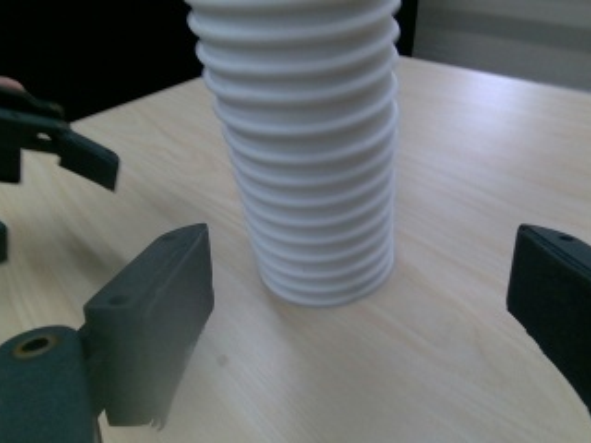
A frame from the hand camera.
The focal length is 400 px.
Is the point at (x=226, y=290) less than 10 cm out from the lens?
no
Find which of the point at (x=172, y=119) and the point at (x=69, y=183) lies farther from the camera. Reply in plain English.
The point at (x=172, y=119), it's more distant.
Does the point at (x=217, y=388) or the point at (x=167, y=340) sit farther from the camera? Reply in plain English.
The point at (x=217, y=388) is the more distant one.
